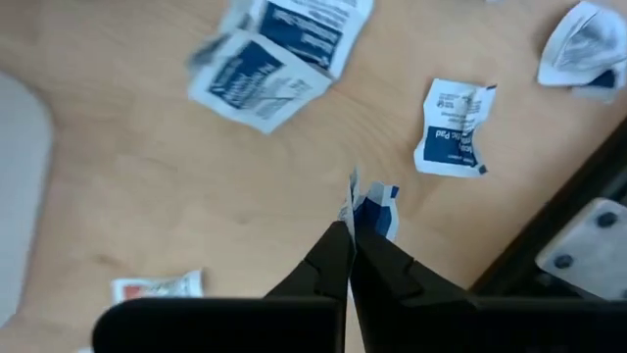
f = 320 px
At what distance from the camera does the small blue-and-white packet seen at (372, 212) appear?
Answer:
Roughly 11.3 cm from the viewpoint.
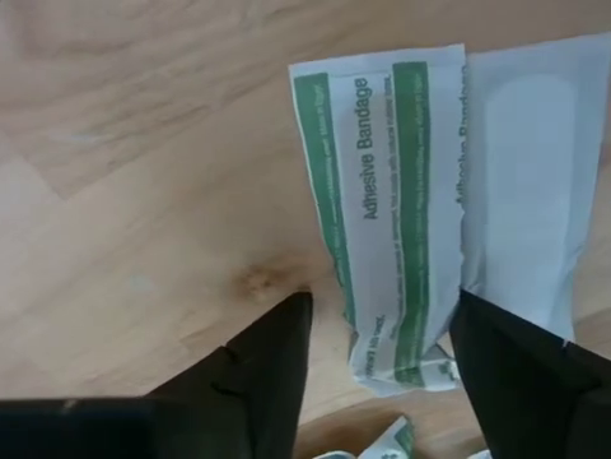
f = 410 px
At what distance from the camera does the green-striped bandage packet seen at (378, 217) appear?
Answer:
Roughly 8.8 cm from the viewpoint.
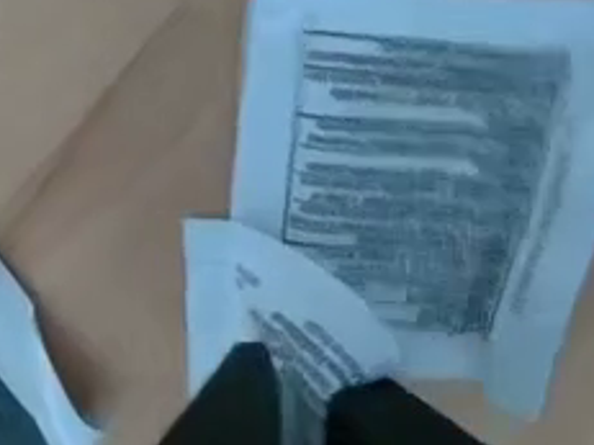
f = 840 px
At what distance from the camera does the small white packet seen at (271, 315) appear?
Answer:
Roughly 10.9 cm from the viewpoint.
